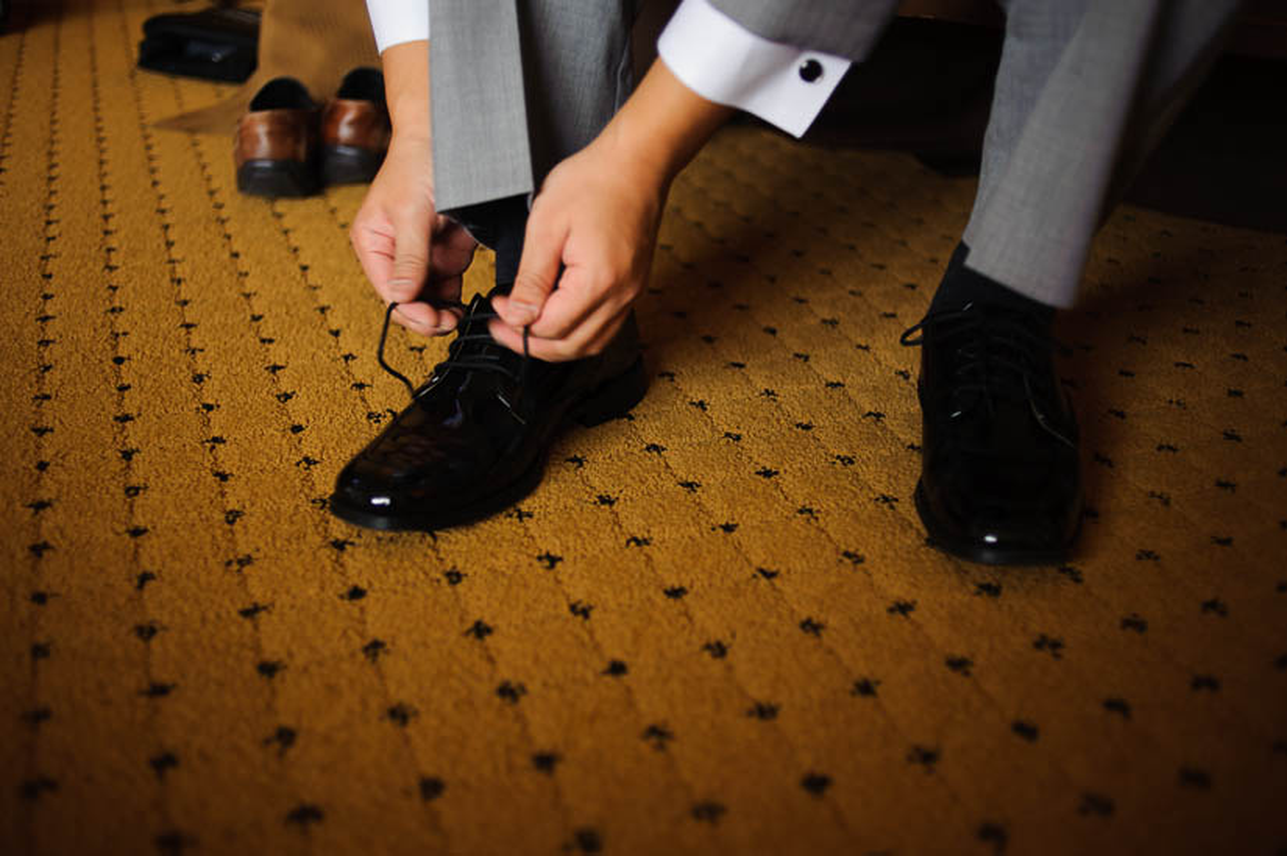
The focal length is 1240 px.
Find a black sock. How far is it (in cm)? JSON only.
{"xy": [983, 292], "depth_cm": 91.4}
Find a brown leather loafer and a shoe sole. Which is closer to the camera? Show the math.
Brown leather loafer: pixel (278, 142), depth ≈ 131.8 cm
Shoe sole: pixel (520, 487), depth ≈ 87.4 cm
Depths: 87.4 < 131.8
Closer to the camera: shoe sole
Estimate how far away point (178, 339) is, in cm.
103.5
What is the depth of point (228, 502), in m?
0.855
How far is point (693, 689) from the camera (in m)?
0.736
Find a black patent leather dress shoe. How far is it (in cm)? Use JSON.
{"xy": [482, 431], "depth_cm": 86.3}
